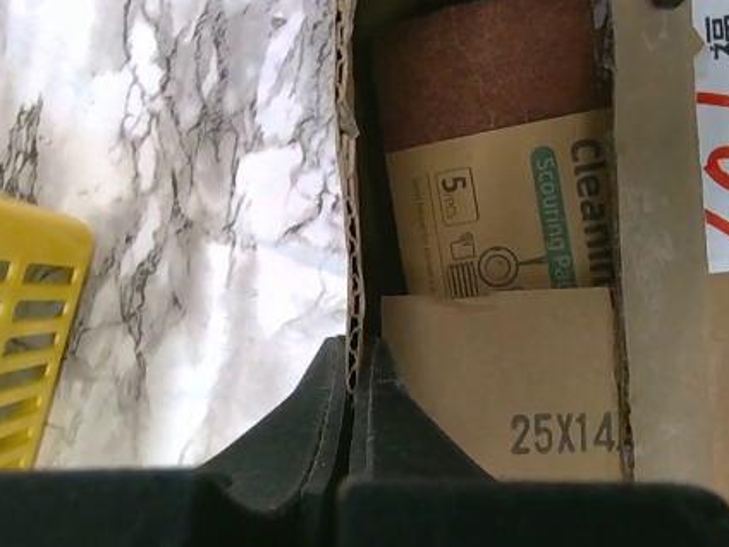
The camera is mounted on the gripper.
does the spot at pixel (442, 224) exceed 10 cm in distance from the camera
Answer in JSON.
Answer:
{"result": true}
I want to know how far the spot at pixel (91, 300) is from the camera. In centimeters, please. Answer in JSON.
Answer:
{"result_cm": 31}
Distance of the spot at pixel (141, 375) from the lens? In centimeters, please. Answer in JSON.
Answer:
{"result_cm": 31}
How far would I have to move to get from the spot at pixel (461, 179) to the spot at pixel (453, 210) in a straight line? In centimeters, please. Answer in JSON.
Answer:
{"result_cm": 1}
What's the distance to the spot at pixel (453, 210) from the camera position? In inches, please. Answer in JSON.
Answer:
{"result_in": 8}
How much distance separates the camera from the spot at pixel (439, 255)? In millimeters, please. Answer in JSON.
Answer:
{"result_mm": 212}
